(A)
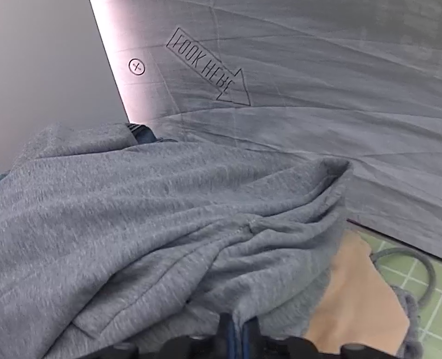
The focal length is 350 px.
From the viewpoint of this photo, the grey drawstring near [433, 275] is 255 mm away.
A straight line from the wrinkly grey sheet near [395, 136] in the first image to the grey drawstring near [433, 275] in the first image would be 135 mm long.
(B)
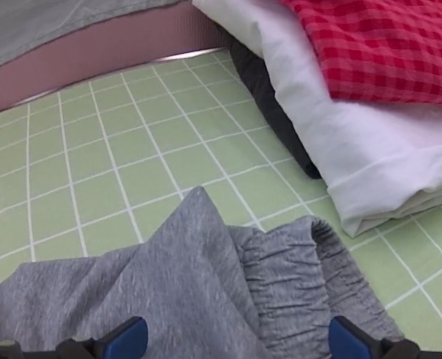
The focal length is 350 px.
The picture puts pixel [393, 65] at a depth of 197 mm.
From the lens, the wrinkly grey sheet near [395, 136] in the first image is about 302 mm away.
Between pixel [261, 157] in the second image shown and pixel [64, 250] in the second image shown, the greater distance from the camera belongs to pixel [261, 157] in the second image shown.
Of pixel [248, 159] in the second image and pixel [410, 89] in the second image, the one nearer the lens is pixel [410, 89] in the second image.
